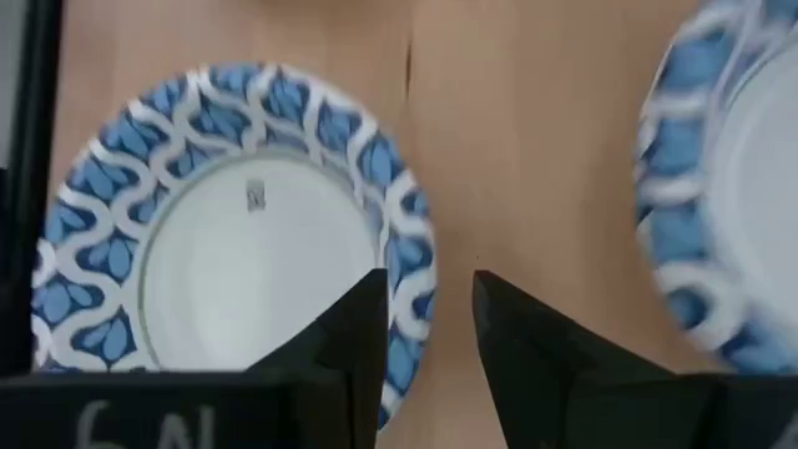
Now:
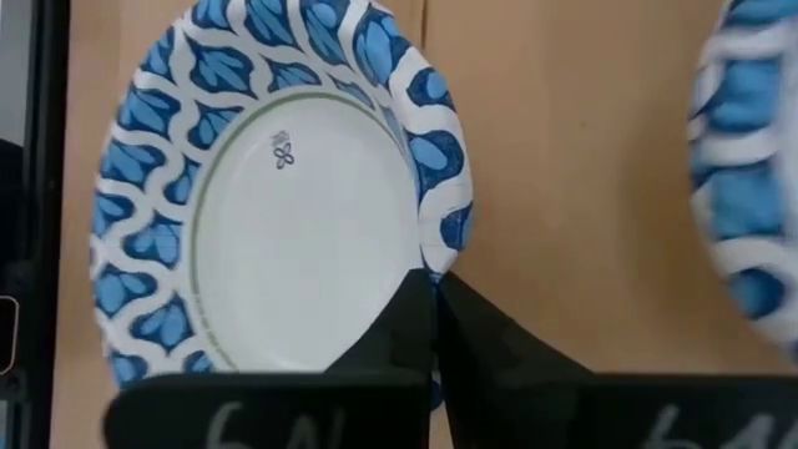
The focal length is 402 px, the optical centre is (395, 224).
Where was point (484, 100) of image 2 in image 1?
[463, 137]
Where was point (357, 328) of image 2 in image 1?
hidden
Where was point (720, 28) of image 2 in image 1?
[654, 92]
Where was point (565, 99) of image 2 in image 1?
[533, 139]
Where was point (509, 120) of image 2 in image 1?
[485, 155]
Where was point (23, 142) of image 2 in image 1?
[6, 161]
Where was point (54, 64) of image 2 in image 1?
[43, 85]
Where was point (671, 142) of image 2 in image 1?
[622, 179]
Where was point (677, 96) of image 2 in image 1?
[627, 140]
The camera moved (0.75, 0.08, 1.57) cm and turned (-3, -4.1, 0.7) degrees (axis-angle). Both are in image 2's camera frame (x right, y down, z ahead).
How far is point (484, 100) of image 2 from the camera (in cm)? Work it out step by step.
In image 1: (463, 137)
Lens distortion: small
Corrected for the turn = (463, 137) rotated by (3, 4.1, -0.7) degrees = (493, 112)
Parallax in y = 112 - 100 = 12 px
Pixels from centre = 112 - 224 = -112 px
Depth = (focal length * move down - pixels from centre * move ahead) / parallax = (402 * 0.08 - (-112) * 1.57) / 12 = (32.16 - (-175.84)) / 12 = 208 / 12 = 17.3 cm
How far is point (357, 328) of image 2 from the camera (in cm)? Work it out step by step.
In image 1: hidden, so can't triangulate
Depth: about 16.2 cm
